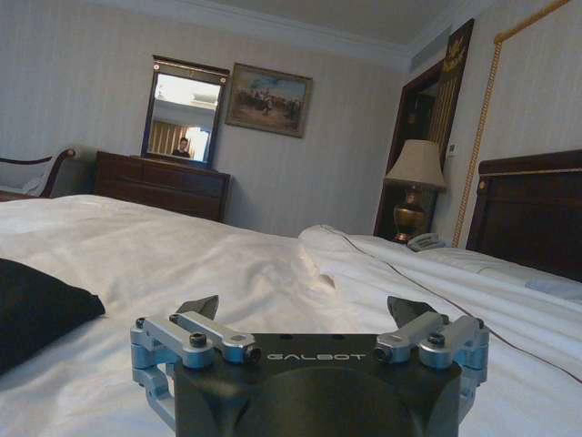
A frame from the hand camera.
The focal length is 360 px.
the surface at (442, 218) depth beyond the surface at (92, 391): 2.15 m
the surface at (391, 103) depth beyond the surface at (495, 91): 1.61 m
the surface at (121, 92) depth from viewpoint: 3.50 m
the surface at (252, 71) depth estimate: 3.57 m
